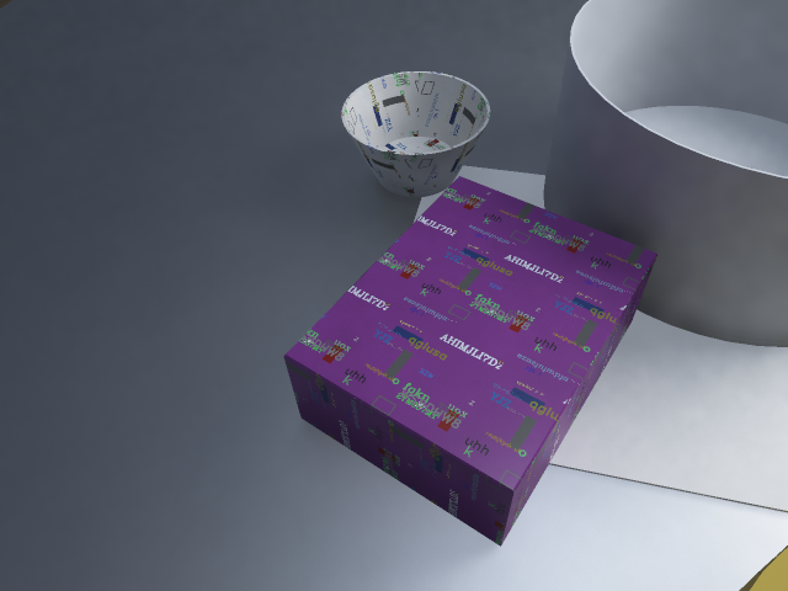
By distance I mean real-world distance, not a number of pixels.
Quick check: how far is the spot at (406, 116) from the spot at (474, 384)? 9.8 inches
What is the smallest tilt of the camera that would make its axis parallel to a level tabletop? 49°
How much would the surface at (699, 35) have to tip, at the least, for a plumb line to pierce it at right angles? 90°
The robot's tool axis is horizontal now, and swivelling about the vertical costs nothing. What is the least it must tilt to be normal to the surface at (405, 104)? 22°
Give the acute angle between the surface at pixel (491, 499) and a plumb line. 0°
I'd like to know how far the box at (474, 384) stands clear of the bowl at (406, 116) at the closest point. 1.2 inches
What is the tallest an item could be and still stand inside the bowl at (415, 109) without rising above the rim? 1.6 inches
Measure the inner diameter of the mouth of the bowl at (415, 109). 3.6 inches
